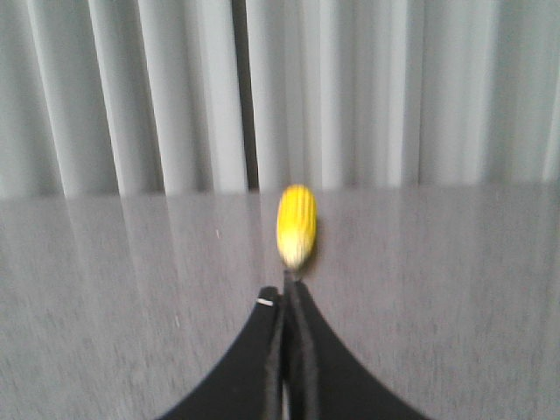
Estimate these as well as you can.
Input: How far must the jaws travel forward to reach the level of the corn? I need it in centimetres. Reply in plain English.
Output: 35.1 centimeters.
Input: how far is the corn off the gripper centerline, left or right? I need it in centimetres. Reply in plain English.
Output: Something like 1.6 centimeters to the right.
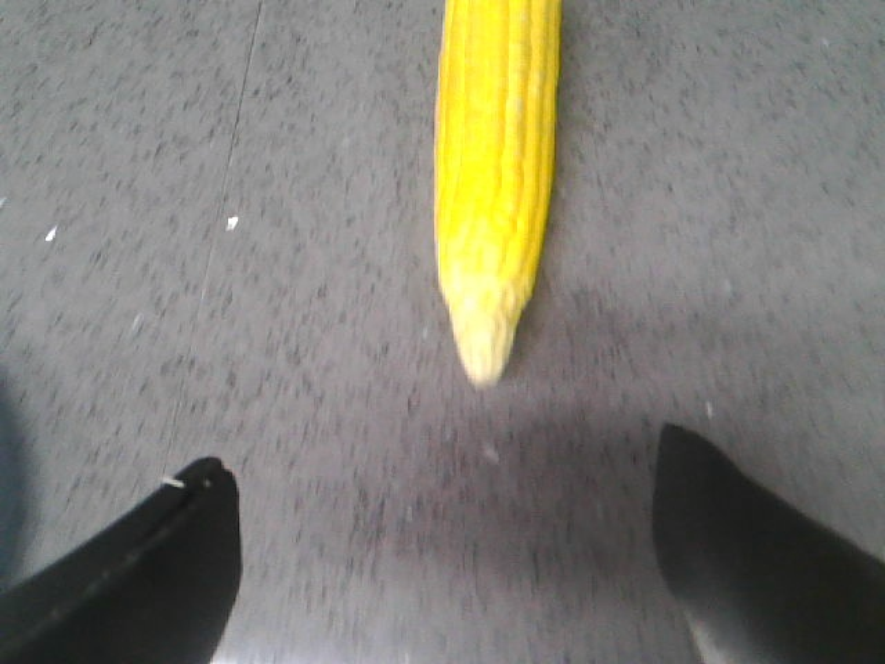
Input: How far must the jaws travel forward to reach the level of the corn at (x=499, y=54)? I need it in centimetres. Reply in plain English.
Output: 18.9 centimeters.
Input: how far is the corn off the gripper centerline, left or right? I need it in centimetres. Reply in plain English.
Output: Something like 2.0 centimeters to the right.
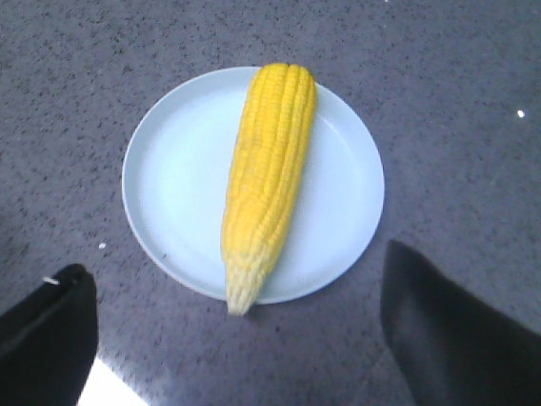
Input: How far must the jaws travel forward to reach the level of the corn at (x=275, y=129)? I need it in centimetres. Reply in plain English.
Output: 20.4 centimeters.
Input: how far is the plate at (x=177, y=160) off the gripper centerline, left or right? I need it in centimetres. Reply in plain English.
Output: Something like 4.7 centimeters to the left.
